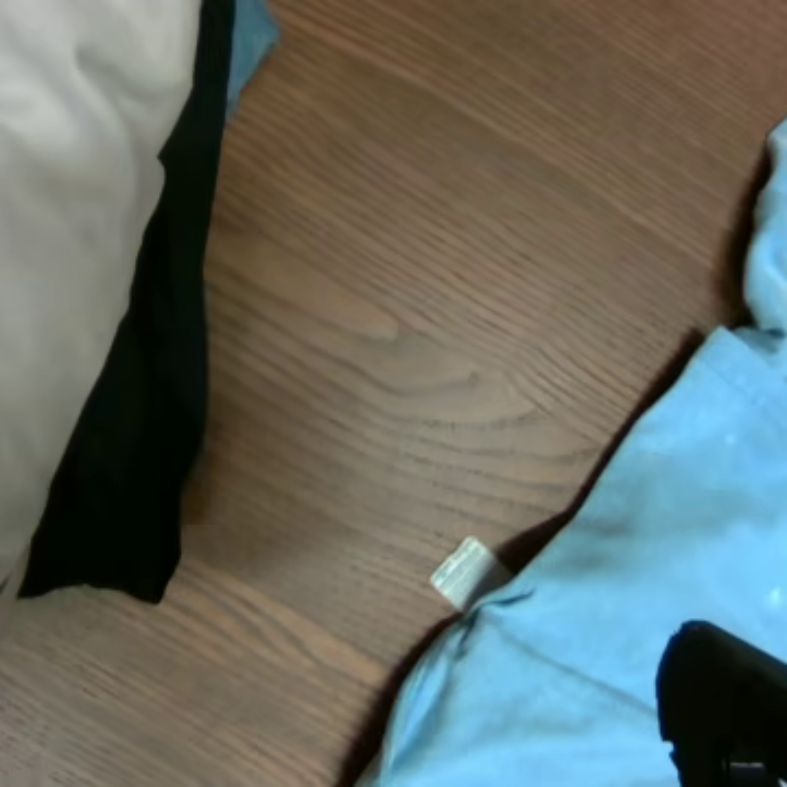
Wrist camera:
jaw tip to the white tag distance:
21 centimeters
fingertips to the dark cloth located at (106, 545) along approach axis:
11 centimeters
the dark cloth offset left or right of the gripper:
Left: 7 centimeters
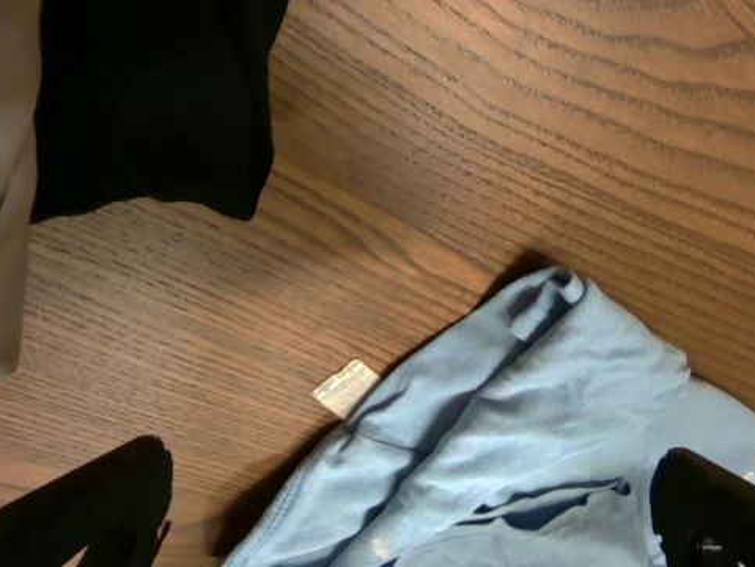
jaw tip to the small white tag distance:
13 centimeters
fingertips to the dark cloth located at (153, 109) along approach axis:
4 centimeters
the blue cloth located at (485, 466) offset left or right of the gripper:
Right: 3 centimeters
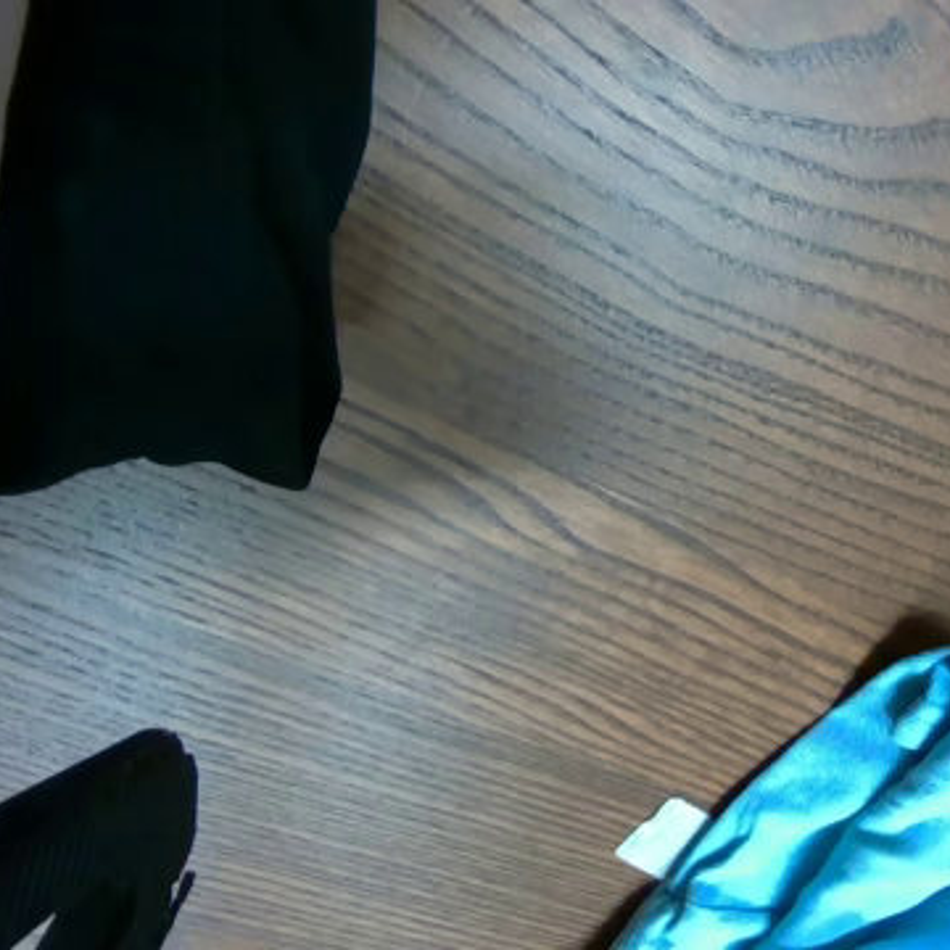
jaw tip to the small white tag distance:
18 centimeters
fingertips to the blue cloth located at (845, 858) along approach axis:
11 centimeters
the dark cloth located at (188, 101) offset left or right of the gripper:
Left: 5 centimeters
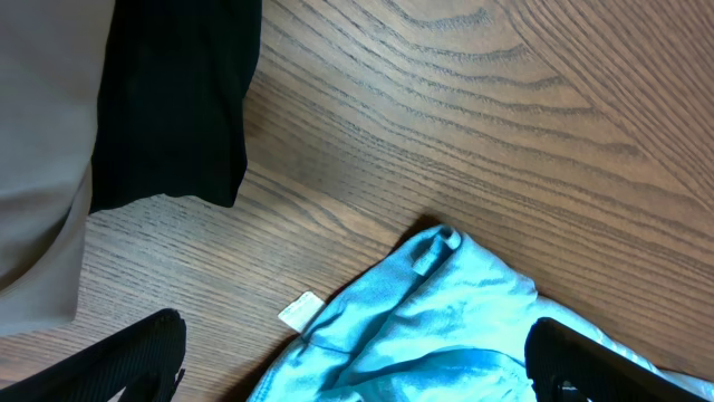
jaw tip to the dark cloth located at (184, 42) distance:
9 centimeters
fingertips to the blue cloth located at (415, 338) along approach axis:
9 centimeters
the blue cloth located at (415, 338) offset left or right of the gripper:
Right: 3 centimeters
